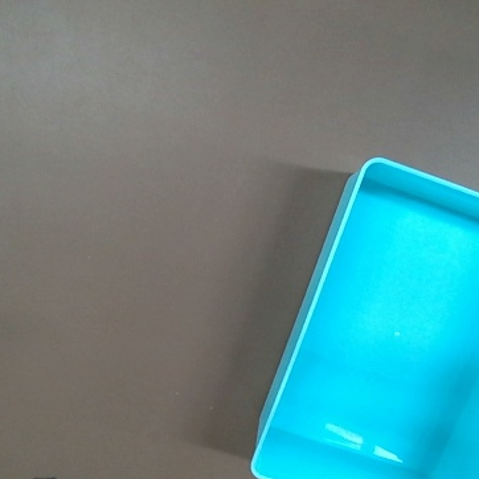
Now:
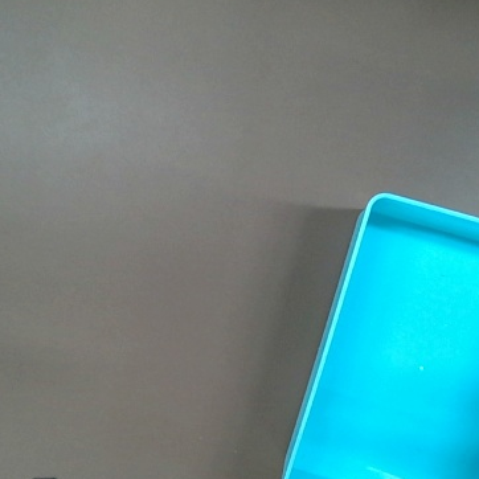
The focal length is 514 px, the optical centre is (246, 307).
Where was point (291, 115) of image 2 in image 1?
[287, 71]
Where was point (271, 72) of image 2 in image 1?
[270, 23]
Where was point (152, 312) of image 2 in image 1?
[134, 266]
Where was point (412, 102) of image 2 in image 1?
[409, 67]
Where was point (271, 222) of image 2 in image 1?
[260, 181]
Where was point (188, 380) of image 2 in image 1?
[168, 335]
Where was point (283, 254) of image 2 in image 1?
[270, 214]
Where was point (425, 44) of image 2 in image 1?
[427, 7]
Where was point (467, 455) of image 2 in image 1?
[434, 419]
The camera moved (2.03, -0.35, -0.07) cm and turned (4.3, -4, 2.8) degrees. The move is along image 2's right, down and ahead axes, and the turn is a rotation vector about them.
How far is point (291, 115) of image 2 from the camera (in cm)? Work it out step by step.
In image 1: (287, 71)
Lens distortion: small
Corrected for the turn = (287, 71) rotated by (-4.3, 4, -2.8) degrees = (311, 112)
Disparity in x = 311 - 291 = 20 px
Pixels from centre = 311 - 246 = 65 px
Depth = (focal length · move right - pixels from centre · move ahead) / disparity = (514 · 2.03 - 65 · (-0.07)) / 20 = (1043.42 - (-4.55)) / 20 = 1047.97 / 20 = 52.4 cm
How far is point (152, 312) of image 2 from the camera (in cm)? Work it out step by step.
In image 1: (134, 266)
Lens distortion: small
Corrected for the turn = (134, 266) rotated by (-4.3, 4, -2.8) degrees = (170, 309)
Disparity in x = 170 - 152 = 18 px
Pixels from centre = 170 - 246 = -76 px
Depth = (focal length · move right - pixels from centre · move ahead) / disparity = (514 · 2.03 - (-76) · (-0.07)) / 18 = (1043.42 - 5.32) / 18 = 1038.1 / 18 = 57.7 cm
